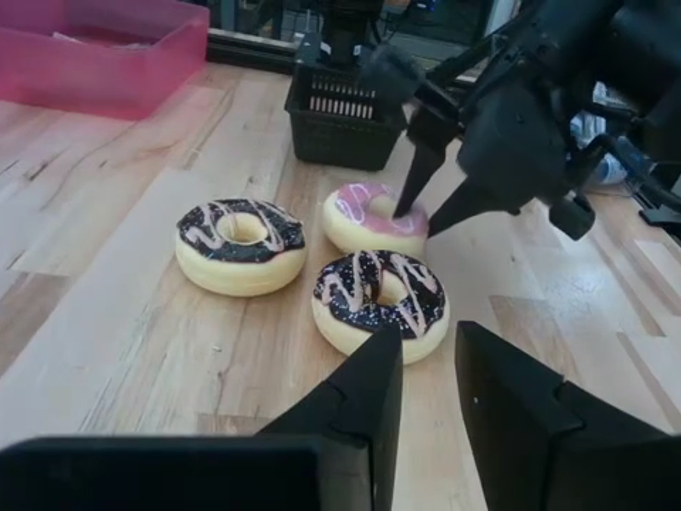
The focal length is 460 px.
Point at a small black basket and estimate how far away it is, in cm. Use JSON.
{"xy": [346, 128], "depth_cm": 41.7}
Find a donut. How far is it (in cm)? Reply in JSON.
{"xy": [239, 239], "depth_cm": 29.7}
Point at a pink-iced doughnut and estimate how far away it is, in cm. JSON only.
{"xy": [362, 227], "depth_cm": 32.0}
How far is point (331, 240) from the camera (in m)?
0.332
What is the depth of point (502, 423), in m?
0.075
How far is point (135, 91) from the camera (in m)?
0.434
